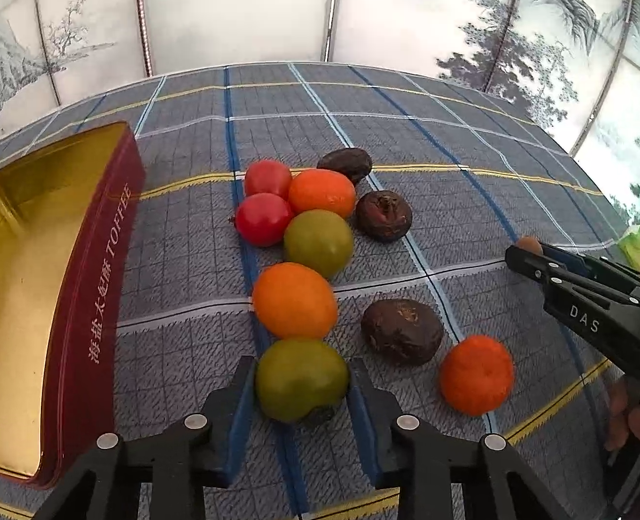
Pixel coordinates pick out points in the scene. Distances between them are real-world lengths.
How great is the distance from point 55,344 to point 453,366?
16.5cm

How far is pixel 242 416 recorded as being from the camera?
83 mm

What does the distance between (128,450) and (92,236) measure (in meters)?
0.10

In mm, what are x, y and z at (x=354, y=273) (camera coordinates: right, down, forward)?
(20, 7, 169)

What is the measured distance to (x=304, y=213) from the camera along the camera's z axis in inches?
5.94

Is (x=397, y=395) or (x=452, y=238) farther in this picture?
(x=452, y=238)

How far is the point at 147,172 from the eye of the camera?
210mm

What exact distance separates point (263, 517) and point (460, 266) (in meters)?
0.18

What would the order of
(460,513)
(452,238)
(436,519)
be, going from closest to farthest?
(436,519) → (460,513) → (452,238)

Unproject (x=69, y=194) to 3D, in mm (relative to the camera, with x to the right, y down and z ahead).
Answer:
(-212, -63, 185)

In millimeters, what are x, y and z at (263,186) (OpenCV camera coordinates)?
(-33, -44, 172)

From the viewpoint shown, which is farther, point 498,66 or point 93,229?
point 498,66

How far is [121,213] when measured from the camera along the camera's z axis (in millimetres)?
154

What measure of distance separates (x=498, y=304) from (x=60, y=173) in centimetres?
34.6

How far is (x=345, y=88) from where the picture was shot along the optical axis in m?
0.36

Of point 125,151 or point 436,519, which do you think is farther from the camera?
point 125,151

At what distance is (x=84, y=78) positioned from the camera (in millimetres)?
593

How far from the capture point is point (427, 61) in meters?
0.69

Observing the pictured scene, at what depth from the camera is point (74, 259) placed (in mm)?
96

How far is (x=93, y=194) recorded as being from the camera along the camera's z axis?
0.12 m

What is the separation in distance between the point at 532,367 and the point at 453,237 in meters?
0.11

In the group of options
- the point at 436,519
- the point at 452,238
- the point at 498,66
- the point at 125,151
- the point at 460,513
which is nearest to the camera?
the point at 436,519

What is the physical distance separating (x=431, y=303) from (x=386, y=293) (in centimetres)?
2.8
